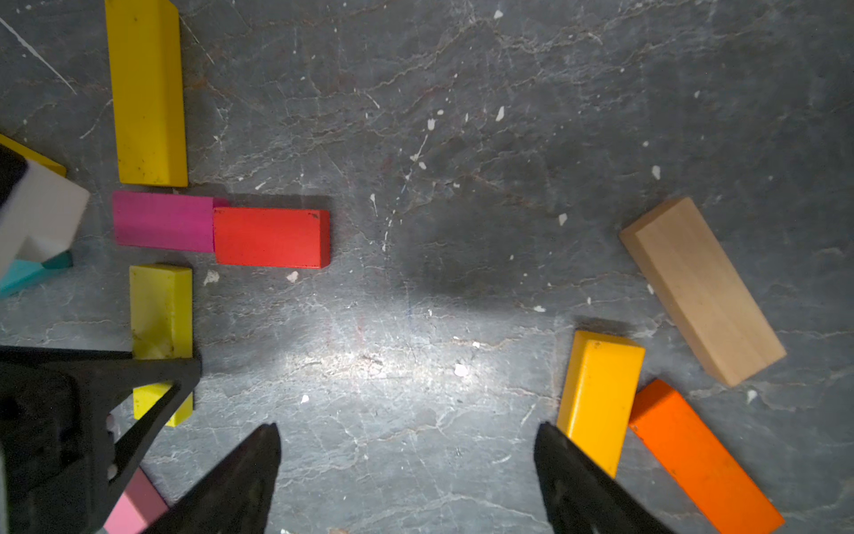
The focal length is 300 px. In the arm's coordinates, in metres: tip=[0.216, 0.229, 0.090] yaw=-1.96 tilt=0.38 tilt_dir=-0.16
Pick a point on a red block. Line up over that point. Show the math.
Red block: pixel (259, 236)
Going straight down, the gripper lands at: (430, 345)
Error right in the picture ≈ -0.092 m
Error up in the picture ≈ 0.058 m
Picture right, in the arm's axes = (cos(yaw), sin(yaw)) = (cos(-1.96), sin(-1.96)) = (-0.379, -0.925)
Picture up, in the arm's axes = (-sin(yaw), cos(yaw)) = (0.925, -0.379)
Move = error right · picture right + error up · picture up = -0.092 · (-0.379, -0.925) + 0.058 · (0.925, -0.379) = (0.089, 0.063) m
Goal = tip + move = (0.216, 0.229) + (0.089, 0.063) = (0.305, 0.292) m
Length of the move = √(0.089² + 0.063²) = 0.109 m
Lined up before the move (within 0.02 m)? 0.109 ≥ 0.02, so no
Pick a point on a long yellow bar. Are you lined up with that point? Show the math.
Long yellow bar: pixel (606, 360)
Going straight down, the gripper lands at: (430, 345)
Error right in the picture ≈ 0.091 m
Error up in the picture ≈ -0.001 m
Picture right, in the arm's axes = (cos(yaw), sin(yaw)) = (cos(-1.96), sin(-1.96)) = (-0.379, -0.925)
Picture up, in the arm's axes = (-sin(yaw), cos(yaw)) = (0.925, -0.379)
Move = error right · picture right + error up · picture up = 0.091 · (-0.379, -0.925) + (-0.001) · (0.925, -0.379) = (-0.035, -0.084) m
Goal = tip + move = (0.216, 0.229) + (-0.035, -0.084) = (0.181, 0.145) m
Length of the move = √((-0.035)² + (-0.084)²) = 0.091 m
Lined up (within 0.02 m)? 0.091 ≥ 0.02, so no
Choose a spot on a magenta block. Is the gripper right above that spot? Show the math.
Magenta block: pixel (155, 219)
Going straight down, the gripper lands at: (430, 345)
Error right in the picture ≈ -0.151 m
Error up in the picture ≈ 0.067 m
Picture right, in the arm's axes = (cos(yaw), sin(yaw)) = (cos(-1.96), sin(-1.96)) = (-0.379, -0.925)
Picture up, in the arm's axes = (-sin(yaw), cos(yaw)) = (0.925, -0.379)
Move = error right · picture right + error up · picture up = -0.151 · (-0.379, -0.925) + 0.067 · (0.925, -0.379) = (0.119, 0.114) m
Goal = tip + move = (0.216, 0.229) + (0.119, 0.114) = (0.335, 0.343) m
Length of the move = √(0.119² + 0.114²) = 0.165 m
Lined up (within 0.02 m)? 0.165 ≥ 0.02, so no
